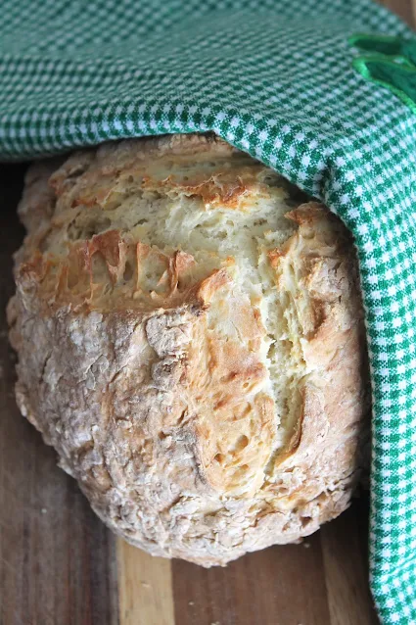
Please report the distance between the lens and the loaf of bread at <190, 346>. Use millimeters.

461 mm.

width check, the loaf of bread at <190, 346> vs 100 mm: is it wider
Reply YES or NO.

YES.

